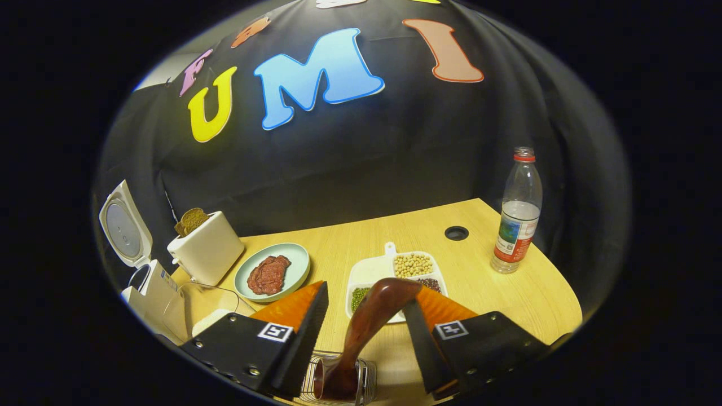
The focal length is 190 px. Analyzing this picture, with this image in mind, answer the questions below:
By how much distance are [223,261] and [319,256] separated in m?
0.30

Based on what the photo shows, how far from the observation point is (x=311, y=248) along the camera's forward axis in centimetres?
42.7

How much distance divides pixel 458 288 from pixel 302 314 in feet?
0.79

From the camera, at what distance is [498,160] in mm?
349

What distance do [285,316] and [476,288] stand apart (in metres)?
0.27

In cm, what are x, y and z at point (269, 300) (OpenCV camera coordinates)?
(-17.5, 20.2, 26.4)

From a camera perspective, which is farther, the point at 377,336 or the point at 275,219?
the point at 275,219

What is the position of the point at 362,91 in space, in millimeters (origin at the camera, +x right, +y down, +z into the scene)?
(0, -284, 316)

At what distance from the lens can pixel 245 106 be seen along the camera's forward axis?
35.6 centimetres

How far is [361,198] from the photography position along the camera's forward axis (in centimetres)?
44.8

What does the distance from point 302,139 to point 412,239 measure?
1.188 ft

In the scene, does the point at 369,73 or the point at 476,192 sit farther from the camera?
the point at 476,192

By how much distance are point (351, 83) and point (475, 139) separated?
32.0cm

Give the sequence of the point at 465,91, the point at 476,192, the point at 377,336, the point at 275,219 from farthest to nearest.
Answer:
the point at 275,219 > the point at 476,192 > the point at 465,91 > the point at 377,336

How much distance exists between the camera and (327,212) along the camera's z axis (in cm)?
48.0

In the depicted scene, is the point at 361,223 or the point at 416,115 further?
the point at 361,223

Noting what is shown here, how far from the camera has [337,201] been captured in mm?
459

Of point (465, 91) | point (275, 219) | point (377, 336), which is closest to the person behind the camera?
point (377, 336)

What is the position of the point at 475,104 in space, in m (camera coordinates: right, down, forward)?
(0.265, -0.270, 0.291)

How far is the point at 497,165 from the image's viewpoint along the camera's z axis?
356 millimetres

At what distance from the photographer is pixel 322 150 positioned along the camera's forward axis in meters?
0.40

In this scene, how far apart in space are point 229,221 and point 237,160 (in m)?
0.30

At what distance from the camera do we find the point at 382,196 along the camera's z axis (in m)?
0.44
